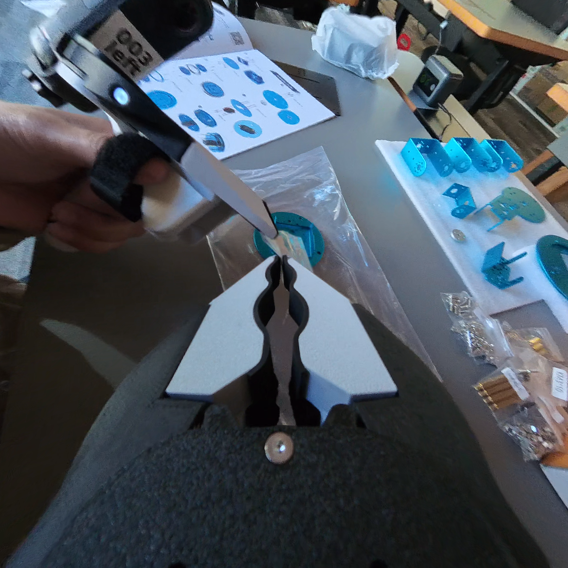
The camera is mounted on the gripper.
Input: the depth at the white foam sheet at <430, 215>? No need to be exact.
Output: ~34 centimetres
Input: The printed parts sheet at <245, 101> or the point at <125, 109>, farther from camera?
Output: the printed parts sheet at <245, 101>
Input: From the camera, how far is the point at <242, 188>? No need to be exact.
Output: ~14 centimetres
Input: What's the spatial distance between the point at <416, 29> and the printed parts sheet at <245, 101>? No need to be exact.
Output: ~425 centimetres
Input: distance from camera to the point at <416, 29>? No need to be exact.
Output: ~297 centimetres
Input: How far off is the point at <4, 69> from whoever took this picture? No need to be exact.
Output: ~133 centimetres
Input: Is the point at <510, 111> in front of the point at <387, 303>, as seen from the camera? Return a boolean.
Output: false
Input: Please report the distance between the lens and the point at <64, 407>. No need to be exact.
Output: ~16 centimetres
